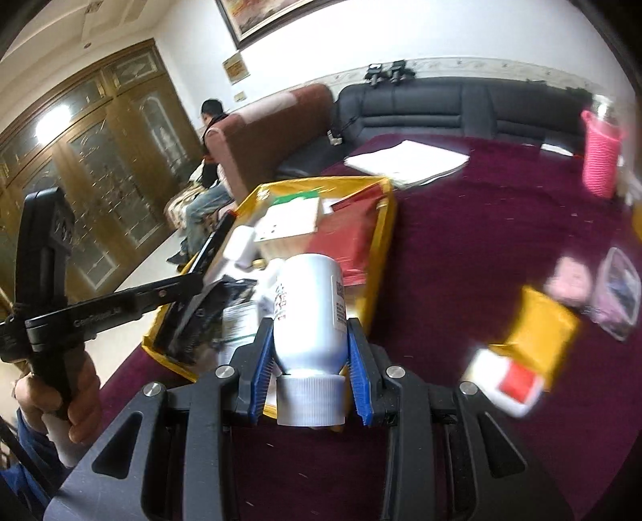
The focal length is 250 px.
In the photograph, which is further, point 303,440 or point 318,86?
point 318,86

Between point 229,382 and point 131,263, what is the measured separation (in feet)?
9.828

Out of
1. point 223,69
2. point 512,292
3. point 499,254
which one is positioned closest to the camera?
point 512,292

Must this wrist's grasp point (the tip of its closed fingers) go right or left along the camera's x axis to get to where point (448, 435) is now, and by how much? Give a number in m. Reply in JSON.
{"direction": "right", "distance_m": 0.043}

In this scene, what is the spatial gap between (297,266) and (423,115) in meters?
1.328

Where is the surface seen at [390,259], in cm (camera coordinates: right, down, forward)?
(8.5, -0.3, 25.1)

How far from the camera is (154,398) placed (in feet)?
0.188

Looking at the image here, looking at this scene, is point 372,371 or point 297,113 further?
point 297,113

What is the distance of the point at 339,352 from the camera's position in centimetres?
9.5

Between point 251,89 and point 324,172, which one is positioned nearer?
point 324,172

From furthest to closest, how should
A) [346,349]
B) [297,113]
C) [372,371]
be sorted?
1. [297,113]
2. [346,349]
3. [372,371]

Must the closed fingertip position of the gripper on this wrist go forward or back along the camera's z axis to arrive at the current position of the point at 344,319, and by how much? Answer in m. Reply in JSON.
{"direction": "back", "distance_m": 0.022}

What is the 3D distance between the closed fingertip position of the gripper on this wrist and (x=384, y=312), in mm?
101

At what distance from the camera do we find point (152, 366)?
0.230 m

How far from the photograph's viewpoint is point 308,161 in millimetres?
1229

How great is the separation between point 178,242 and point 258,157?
163.3 cm

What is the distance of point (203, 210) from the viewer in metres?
1.587

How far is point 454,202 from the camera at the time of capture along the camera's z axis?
28.3 cm

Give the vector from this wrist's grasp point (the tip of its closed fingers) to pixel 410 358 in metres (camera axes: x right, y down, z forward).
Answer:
(0.076, 0.036, 0.038)

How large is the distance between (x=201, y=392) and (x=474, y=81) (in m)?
1.489

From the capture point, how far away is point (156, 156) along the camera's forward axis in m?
2.251

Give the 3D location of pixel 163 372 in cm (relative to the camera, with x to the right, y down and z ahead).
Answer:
(-16.2, 12.1, 22.0)

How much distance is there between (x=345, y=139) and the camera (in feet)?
4.389

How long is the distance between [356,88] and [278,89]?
2.604 ft

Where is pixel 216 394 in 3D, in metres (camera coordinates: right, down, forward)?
(-0.029, 0.040, 0.064)

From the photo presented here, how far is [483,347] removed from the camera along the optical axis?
147mm

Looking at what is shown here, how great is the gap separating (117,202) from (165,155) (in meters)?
0.792
